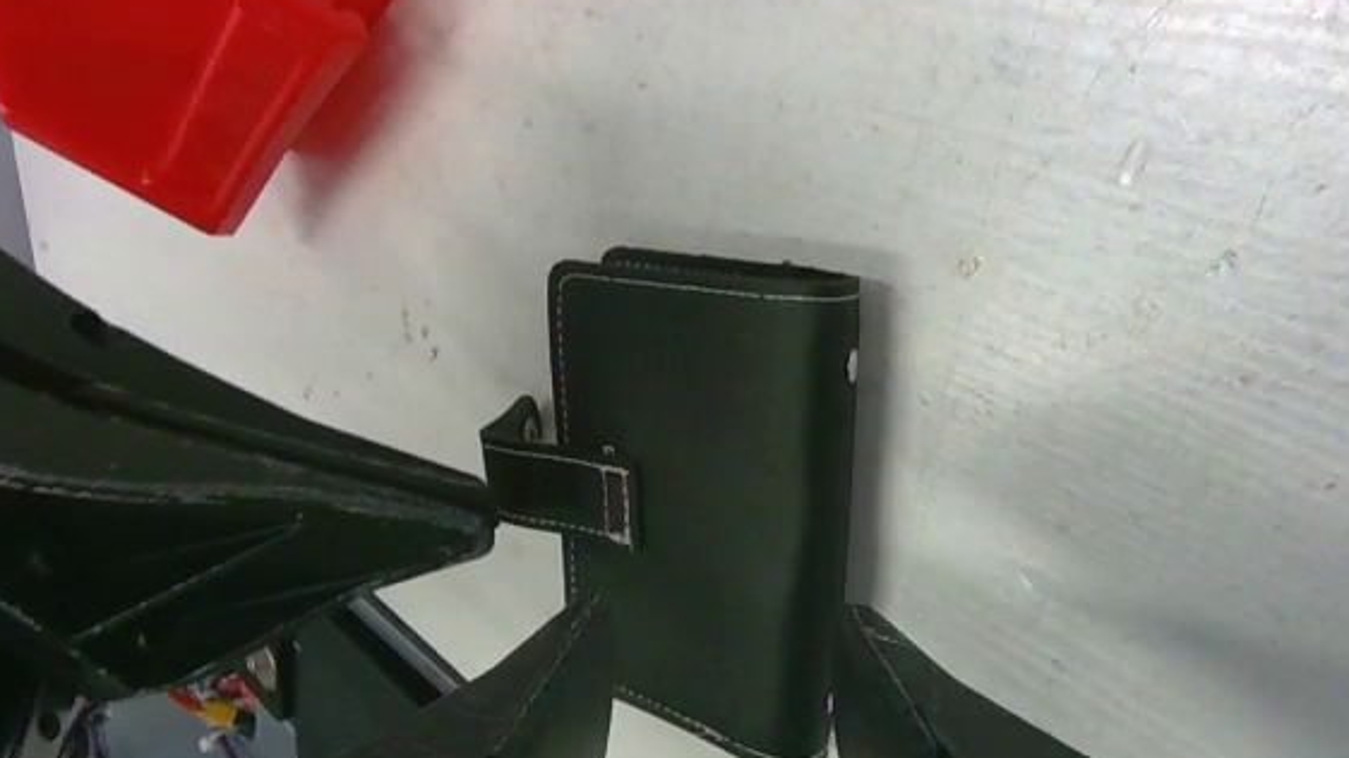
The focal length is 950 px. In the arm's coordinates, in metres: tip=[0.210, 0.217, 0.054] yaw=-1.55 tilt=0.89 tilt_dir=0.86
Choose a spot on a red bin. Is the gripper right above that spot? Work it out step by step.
Red bin: pixel (171, 61)
Spot straight below the gripper: (915, 530)
Error right in the picture ≈ -0.262 m
Error up in the picture ≈ 0.103 m
Picture right, in the arm's axes = (cos(yaw), sin(yaw)) = (cos(-1.55), sin(-1.55)) = (0.021, -1.000)
Picture up, in the arm's axes = (-sin(yaw), cos(yaw)) = (1.000, 0.021)
Move = error right × picture right + error up × picture up = -0.262 × (0.021, -1.000) + 0.103 × (1.000, 0.021) = (0.097, 0.264) m
Target = tip + move = (0.210, 0.217) + (0.097, 0.264) = (0.307, 0.481) m
Distance to move = √(0.097² + 0.264²) = 0.281 m
Lined up (within 0.02 m)? 0.281 ≥ 0.02, so no
